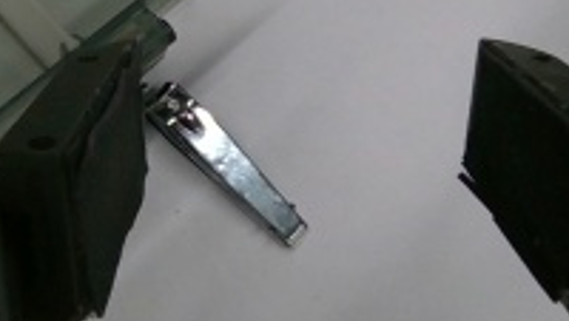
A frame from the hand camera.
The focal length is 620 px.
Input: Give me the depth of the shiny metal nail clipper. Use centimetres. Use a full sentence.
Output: From the lens, the shiny metal nail clipper is about 17.1 cm away.
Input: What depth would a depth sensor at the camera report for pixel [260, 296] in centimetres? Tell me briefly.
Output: The depth of pixel [260, 296] is 17.6 cm.
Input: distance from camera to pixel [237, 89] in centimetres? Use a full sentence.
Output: The distance between the camera and pixel [237, 89] comes out to 18.0 cm.
